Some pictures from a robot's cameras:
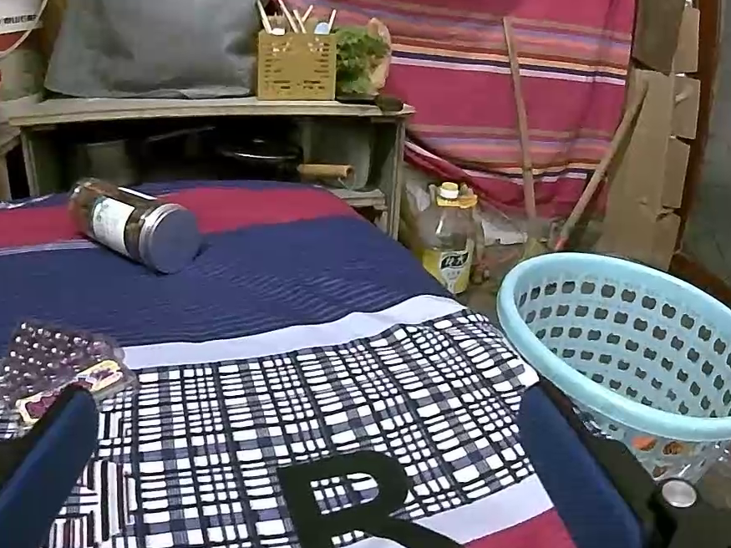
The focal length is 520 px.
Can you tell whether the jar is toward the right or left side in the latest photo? left
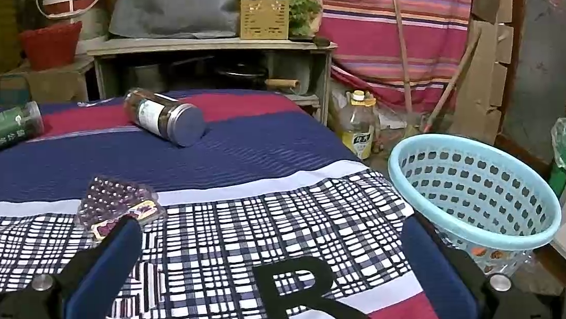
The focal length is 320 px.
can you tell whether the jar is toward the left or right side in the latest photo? left
